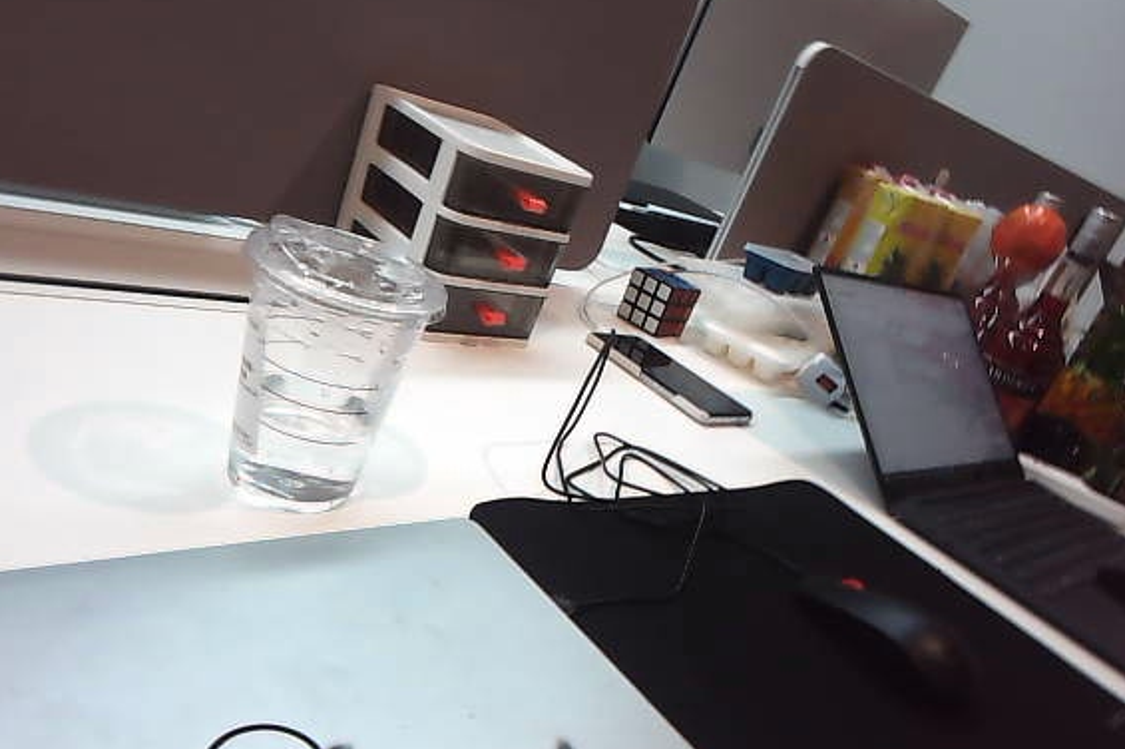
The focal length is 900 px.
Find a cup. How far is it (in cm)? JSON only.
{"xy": [327, 365], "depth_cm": 40.8}
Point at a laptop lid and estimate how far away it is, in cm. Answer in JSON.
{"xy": [88, 696], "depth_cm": 28.2}
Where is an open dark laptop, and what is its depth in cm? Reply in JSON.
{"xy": [922, 379], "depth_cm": 85.0}
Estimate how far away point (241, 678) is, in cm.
31.1
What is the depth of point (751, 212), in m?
1.15
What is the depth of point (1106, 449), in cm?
100.7
